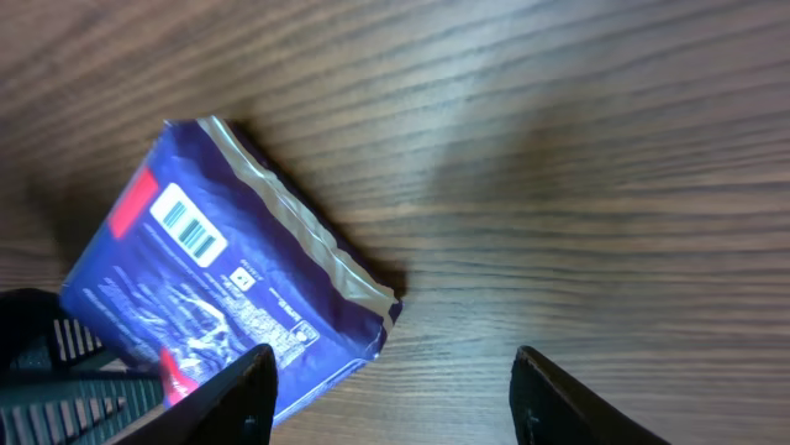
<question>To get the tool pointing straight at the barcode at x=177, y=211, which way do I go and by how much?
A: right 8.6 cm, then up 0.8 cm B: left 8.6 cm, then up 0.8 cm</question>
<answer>B</answer>
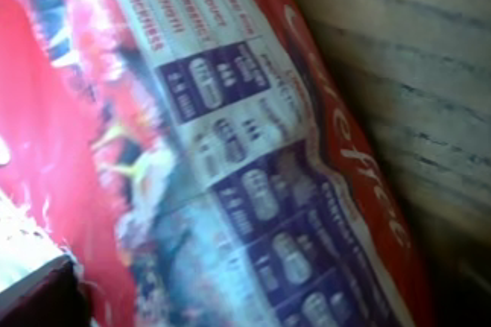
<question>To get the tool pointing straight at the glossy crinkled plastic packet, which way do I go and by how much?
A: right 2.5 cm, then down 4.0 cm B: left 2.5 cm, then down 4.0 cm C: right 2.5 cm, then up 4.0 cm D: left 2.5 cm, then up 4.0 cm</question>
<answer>D</answer>
